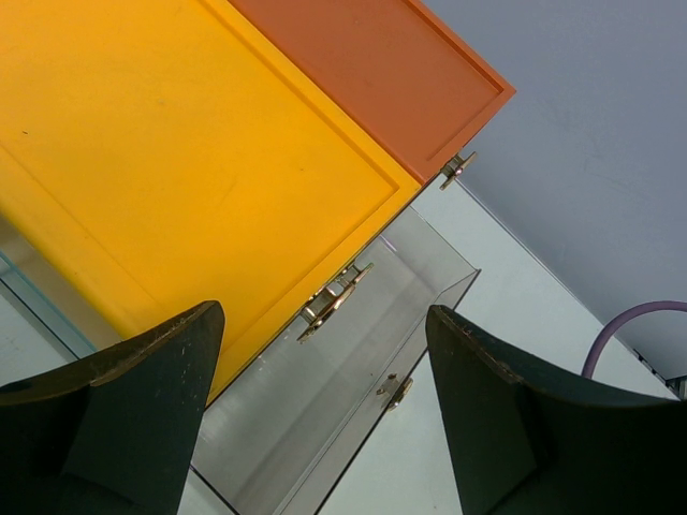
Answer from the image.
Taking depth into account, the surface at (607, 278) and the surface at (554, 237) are 10.1 centimetres apart.
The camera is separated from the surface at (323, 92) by 24.2 centimetres.
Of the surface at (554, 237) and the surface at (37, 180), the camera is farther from the surface at (554, 237).
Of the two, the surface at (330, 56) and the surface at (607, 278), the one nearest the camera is the surface at (330, 56).
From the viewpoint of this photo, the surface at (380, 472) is 39.3 centimetres away.
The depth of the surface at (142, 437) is 9.1 centimetres.
